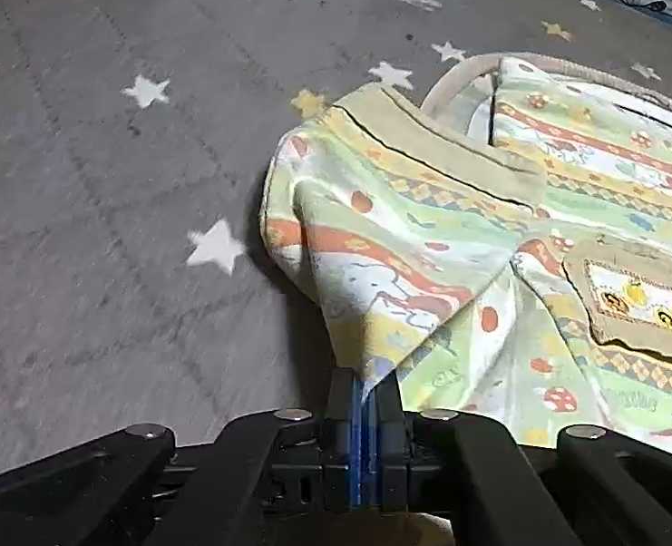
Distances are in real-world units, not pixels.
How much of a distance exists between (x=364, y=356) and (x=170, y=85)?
0.187 m

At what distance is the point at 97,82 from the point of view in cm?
29.0

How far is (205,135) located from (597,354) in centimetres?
18.0

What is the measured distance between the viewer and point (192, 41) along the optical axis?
331 mm

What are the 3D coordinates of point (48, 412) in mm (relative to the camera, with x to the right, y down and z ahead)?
(-83, 41, 180)

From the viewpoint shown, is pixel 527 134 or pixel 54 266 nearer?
pixel 54 266

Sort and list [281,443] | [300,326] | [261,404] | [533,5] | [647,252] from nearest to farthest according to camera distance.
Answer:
[281,443] < [261,404] < [300,326] < [647,252] < [533,5]

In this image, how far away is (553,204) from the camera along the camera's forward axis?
291mm

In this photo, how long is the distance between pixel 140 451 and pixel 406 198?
166 millimetres

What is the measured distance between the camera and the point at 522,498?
78 mm

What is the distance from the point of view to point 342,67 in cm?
34.7

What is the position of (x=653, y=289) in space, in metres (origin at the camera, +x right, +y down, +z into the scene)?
(0.135, 0.009, 0.266)

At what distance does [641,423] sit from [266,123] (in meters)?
0.199

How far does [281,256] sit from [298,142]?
0.155 ft

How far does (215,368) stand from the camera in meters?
0.205

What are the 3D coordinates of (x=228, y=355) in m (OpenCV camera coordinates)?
(-0.034, 0.026, 0.210)

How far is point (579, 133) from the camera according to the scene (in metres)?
0.348

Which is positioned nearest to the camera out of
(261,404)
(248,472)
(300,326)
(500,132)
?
(248,472)

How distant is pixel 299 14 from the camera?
1.245 feet

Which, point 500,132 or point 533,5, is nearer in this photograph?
point 500,132

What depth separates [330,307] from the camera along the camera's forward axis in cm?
19.7

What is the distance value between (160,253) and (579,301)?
0.506 ft

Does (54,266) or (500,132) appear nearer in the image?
(54,266)
